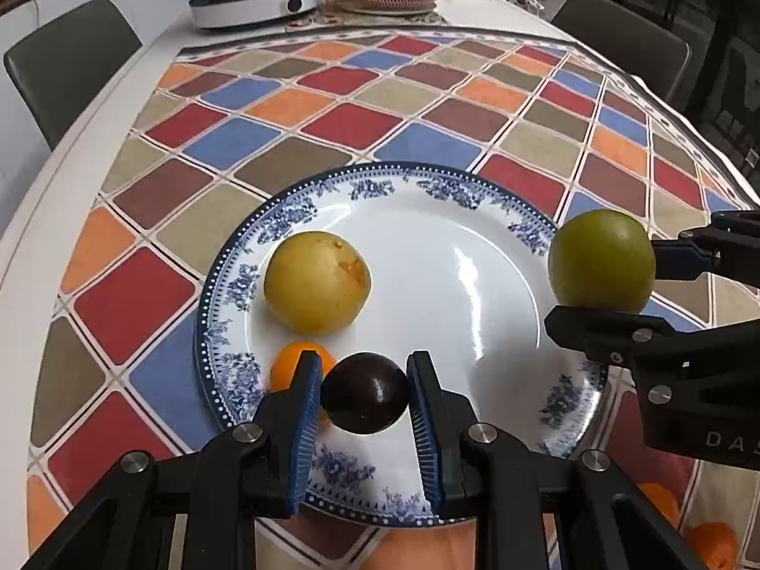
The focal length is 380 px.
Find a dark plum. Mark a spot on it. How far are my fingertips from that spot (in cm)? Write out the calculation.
Where the fingertips would meet: at (363, 365), depth: about 13.1 cm
Dark plum: at (366, 393), depth: about 10.1 cm
Ahead = object depth - fingertip depth = 10.1 - 13.1 = -3.0 cm
Right of the fingertips: about 0.1 cm
Down from the fingertips: about 0.0 cm
Straight-line distance = sqrt(ahead^2 + right^2 + down^2) = sqrt((-3.0)^2 + 0.1^2 + 0.0^2) = 3.0 cm
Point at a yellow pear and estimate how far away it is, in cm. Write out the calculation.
Location: (317, 289)
Opposite edges: (271, 257), (360, 310)
Size in pixels = sqrt((360 - 271)^2 + (310 - 257)^2) = 104 px
True size: about 4.6 cm
Depth = focal length * true size / size in pixels = 380 * 4.6 / 104 = 16.8 cm
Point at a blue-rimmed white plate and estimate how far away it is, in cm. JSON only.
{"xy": [449, 217], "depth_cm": 23.4}
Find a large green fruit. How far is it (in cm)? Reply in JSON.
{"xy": [601, 268], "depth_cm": 11.9}
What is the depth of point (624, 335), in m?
0.106
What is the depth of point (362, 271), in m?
0.170
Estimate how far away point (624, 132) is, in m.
0.341
